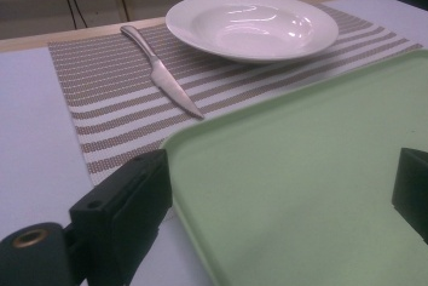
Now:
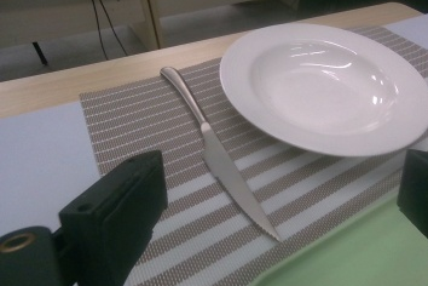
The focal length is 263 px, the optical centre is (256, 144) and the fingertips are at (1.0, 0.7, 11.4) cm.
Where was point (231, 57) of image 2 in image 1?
[176, 12]
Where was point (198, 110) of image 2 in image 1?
[149, 50]
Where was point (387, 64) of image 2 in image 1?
[304, 11]
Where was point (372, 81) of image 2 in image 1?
[293, 24]
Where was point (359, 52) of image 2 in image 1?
[282, 6]
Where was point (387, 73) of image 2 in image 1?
[302, 16]
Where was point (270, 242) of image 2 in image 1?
[197, 122]
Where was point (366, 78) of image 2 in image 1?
[289, 23]
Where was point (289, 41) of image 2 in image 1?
[225, 4]
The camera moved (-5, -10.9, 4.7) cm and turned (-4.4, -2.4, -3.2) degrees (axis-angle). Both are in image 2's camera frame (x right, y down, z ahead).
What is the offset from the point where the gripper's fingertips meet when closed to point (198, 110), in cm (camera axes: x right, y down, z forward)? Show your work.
In image 1: (149, 50)
Lens distortion: small
With the camera's turn undone = (149, 50) rotated by (4.4, 2.4, 3.2) degrees = (164, 23)
Disparity in y = 23 - 110 = -87 px
Pixels from centre = 23 - 144 = -121 px
Depth = (focal length × move down - pixels from centre × move ahead) / disparity = (263 × (-10.9) - (-121) × 4.7) / (-87) = (-2866.7 - (-568.7)) / (-87) = -2298 / (-87) = 26.4 cm
Right of the camera = (x - centre x) × depth / focal length = (198 - 256) × 26.4 / 263 = -5.8 cm
Down from the camera = (y - centre y) × depth / focal length = (110 - 144) × 26.4 / 263 = -3.4 cm
Offset = (right, down, depth) - fingertips = (-5.8, -3.4, 26.4) - (1.0, 0.7, 11.4) = (-6.8, -4.1, 15.0) cm
Would the fingertips close on that exact spot? no
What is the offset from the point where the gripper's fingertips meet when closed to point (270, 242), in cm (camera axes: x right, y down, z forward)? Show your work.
In image 1: (197, 122)
Lens distortion: small
With the camera's turn undone = (197, 122) rotated by (4.4, 2.4, 3.2) degrees = (210, 99)
Disparity in y = 99 - 242 = -143 px
Pixels from centre = 99 - 144 = -45 px
Depth = (focal length × move down - pixels from centre × move ahead) / disparity = (263 × (-10.9) - (-45) × 4.7) / (-143) = (-2866.7 - (-211.5)) / (-143) = -2655.2 / (-143) = 18.6 cm
Right of the camera = (x - centre x) × depth / focal length = (270 - 256) × 18.6 / 263 = 1.0 cm
Down from the camera = (y - centre y) × depth / focal length = (242 - 144) × 18.6 / 263 = 6.9 cm
Offset = (right, down, depth) - fingertips = (1.0, 6.9, 18.6) - (1.0, 0.7, 11.4) = (0.0, 6.2, 7.2) cm
Would the fingertips close on that exact spot? no
